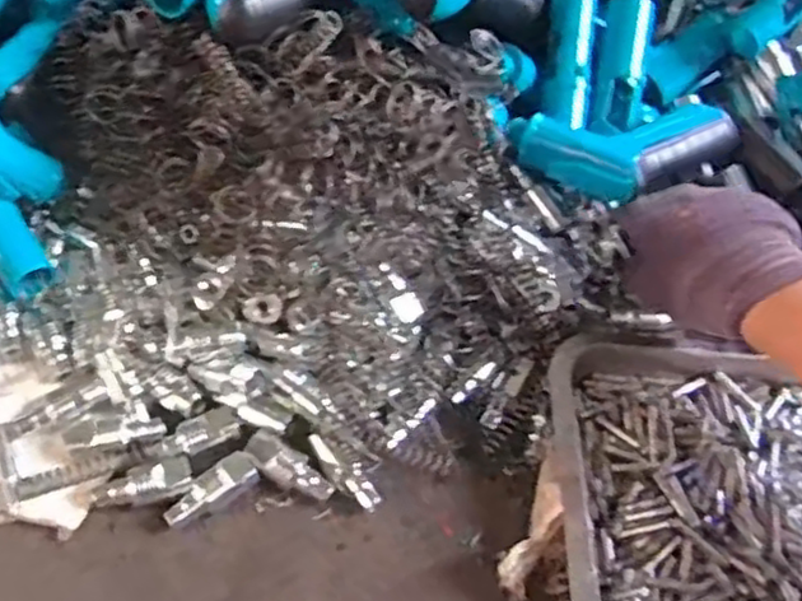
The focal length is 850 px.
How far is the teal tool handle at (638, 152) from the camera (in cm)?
53.8
